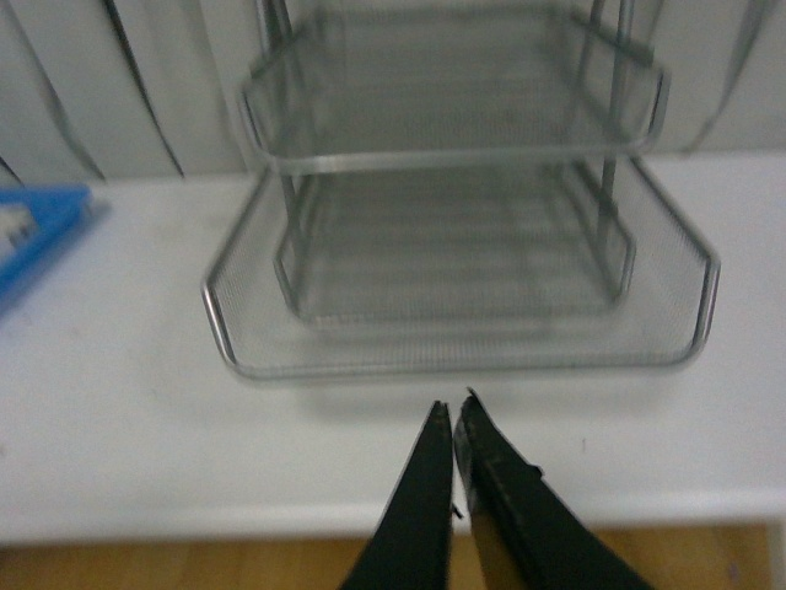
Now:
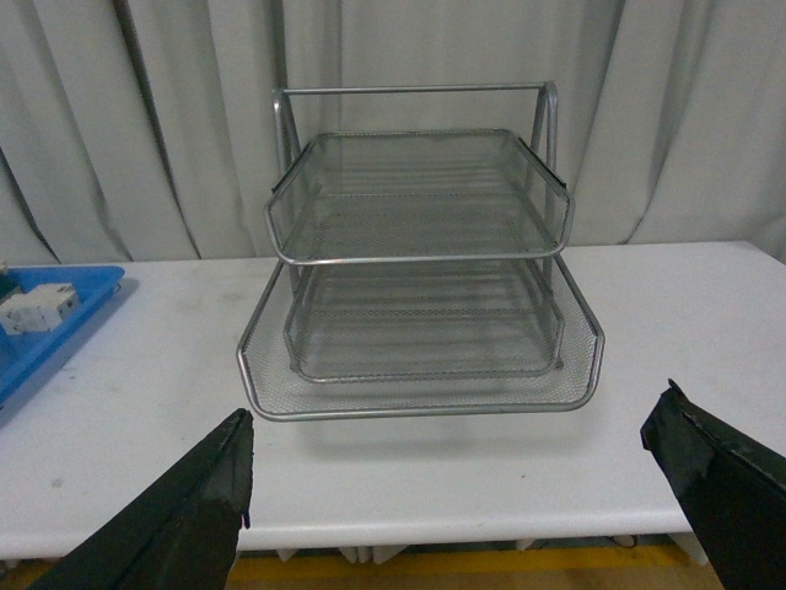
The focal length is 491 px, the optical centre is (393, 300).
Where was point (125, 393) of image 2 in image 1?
[89, 338]
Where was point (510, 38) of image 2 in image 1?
out of view
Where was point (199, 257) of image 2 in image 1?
[181, 174]
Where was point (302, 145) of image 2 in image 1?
[294, 25]
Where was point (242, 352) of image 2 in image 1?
[209, 285]
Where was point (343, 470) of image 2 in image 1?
[352, 434]
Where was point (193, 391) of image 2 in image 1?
[170, 334]
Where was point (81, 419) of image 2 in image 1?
[35, 370]
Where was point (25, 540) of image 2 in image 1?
out of view
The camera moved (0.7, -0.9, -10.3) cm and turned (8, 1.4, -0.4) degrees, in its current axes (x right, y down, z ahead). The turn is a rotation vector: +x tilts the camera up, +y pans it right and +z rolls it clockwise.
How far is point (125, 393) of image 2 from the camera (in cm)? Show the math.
Match in image 1: (89, 338)
Lens distortion: small
With the camera's turn undone = (89, 338) rotated by (-8, -1.4, 0.4) degrees = (65, 407)
Shift in x = 65 - 125 = -60 px
Pixels from centre = 65 - 393 = -328 px
Depth = (focal length * move right - pixels from centre * move ahead) / shift = (491 * 0.7 - (-328) * (-10.3)) / (-60) = (343.7 - 3378.4) / (-60) = -3034.7 / (-60) = 50.6 cm
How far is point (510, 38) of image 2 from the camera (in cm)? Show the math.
Match in image 1: out of view, so can't triangulate
Depth: about 61.1 cm
